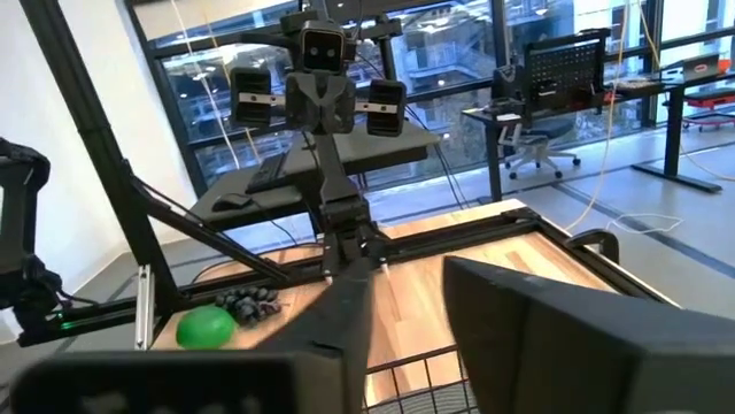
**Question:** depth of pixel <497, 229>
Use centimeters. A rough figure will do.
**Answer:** 75 centimeters

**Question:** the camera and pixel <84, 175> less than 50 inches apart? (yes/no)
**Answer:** no

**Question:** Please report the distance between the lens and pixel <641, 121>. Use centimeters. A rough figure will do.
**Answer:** 373 centimeters

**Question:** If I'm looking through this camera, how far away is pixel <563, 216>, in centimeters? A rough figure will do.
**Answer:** 263 centimeters

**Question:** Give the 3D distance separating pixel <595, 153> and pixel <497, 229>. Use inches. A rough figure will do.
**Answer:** 141 inches

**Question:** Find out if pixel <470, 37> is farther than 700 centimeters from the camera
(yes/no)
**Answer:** no

